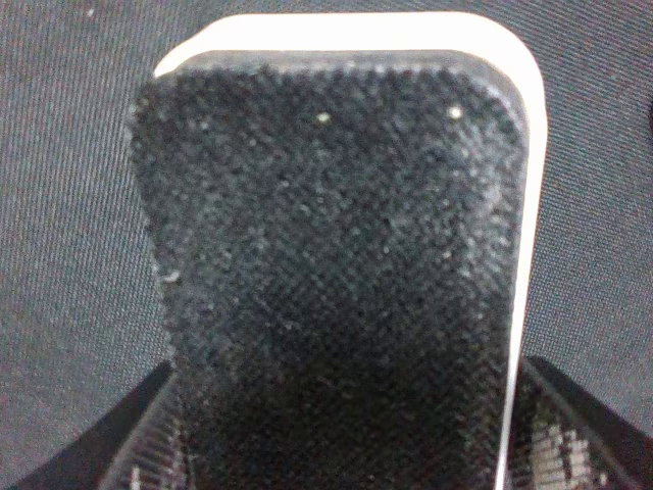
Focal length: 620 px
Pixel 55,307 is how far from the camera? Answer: about 26.0 cm
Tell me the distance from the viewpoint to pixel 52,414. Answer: about 27.6 cm
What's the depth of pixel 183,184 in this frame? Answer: about 8.0 cm
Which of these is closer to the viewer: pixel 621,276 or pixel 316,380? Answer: pixel 316,380
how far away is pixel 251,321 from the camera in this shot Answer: about 8.9 cm
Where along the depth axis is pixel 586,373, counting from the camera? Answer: about 32.6 cm
